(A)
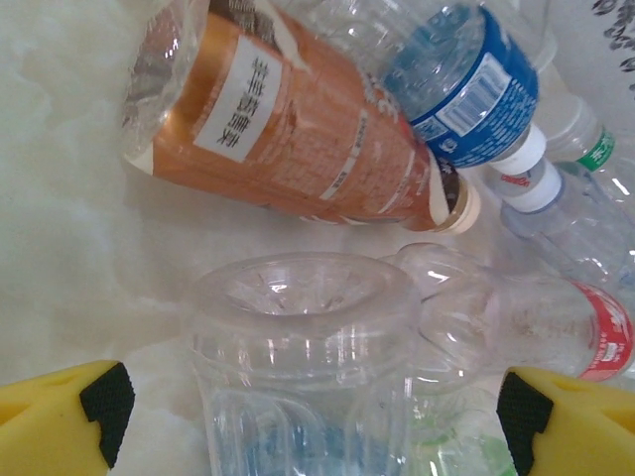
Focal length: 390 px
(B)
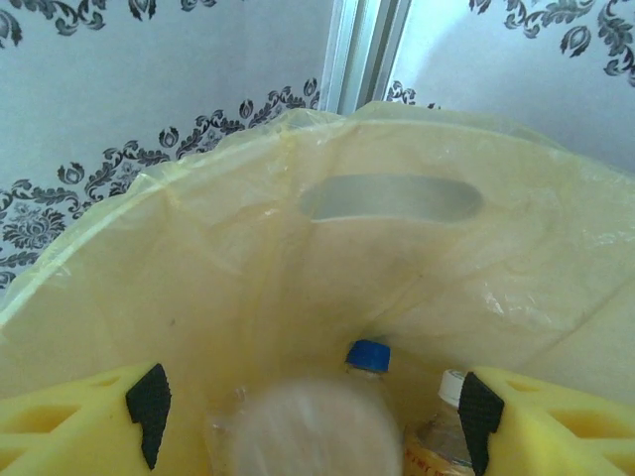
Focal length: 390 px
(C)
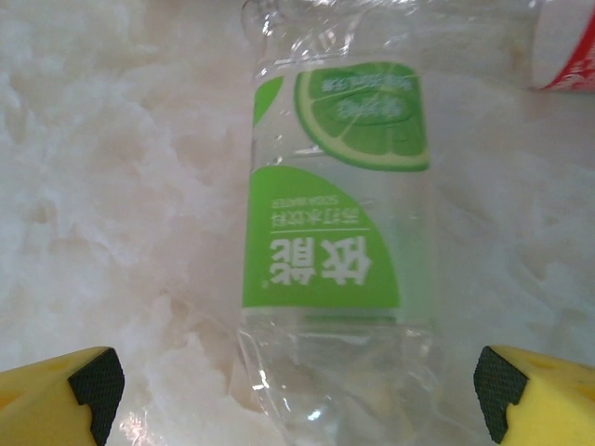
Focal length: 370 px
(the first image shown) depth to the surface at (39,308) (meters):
0.116
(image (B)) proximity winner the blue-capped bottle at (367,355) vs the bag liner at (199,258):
bag liner
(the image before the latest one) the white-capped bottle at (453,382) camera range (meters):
0.255
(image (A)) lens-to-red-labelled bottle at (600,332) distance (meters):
0.193
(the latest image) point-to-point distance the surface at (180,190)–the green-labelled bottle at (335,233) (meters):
0.104
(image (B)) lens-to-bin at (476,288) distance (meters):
0.217
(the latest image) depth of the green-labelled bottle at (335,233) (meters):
0.095
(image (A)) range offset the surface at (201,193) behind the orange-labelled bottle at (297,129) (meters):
0.044
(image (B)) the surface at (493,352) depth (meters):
0.236
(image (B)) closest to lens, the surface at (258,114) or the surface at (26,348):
surface at (26,348)
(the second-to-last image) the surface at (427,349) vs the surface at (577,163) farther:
surface at (427,349)
